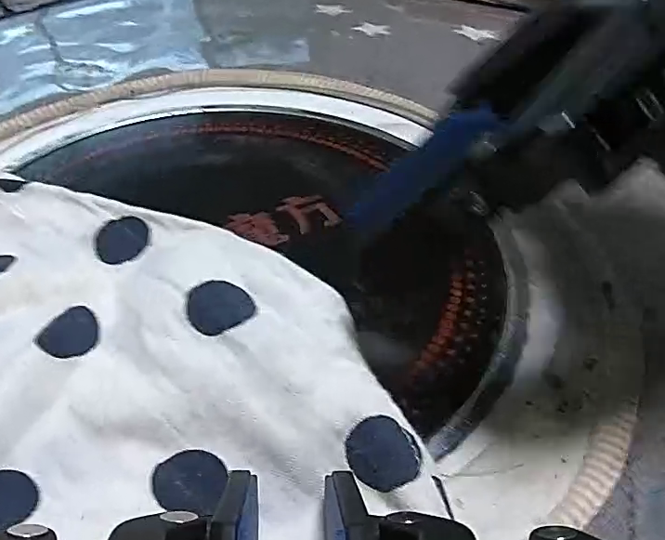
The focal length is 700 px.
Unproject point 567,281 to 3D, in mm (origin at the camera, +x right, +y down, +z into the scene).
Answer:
(87, 3, 244)

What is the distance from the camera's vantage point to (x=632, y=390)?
205 mm

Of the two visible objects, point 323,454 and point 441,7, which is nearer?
point 323,454

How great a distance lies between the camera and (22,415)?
6.66 inches

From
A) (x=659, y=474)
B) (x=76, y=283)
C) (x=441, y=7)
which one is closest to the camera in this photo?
(x=659, y=474)

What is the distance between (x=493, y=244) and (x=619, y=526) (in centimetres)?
12.4

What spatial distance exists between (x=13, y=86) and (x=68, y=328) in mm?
233

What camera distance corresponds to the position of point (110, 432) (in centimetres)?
16.8

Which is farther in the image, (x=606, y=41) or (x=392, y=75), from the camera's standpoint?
(x=392, y=75)

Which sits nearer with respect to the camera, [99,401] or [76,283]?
[99,401]

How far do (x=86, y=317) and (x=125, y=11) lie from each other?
34.0 cm

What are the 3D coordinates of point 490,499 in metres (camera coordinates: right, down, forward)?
(0.043, 0.060, 0.173)

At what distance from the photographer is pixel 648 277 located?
24.9 centimetres

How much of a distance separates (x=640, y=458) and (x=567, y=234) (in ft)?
0.354

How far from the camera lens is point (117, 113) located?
33.4cm

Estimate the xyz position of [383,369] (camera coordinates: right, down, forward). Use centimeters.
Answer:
(1.6, 3.0, 20.9)

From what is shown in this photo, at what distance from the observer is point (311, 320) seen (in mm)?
191

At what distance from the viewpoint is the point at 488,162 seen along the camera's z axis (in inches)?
6.48

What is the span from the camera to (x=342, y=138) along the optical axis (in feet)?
1.049

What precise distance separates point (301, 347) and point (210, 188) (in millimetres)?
122

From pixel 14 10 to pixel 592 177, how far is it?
1733 millimetres

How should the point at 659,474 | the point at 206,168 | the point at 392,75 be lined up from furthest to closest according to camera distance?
the point at 392,75
the point at 206,168
the point at 659,474

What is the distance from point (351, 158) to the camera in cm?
30.6
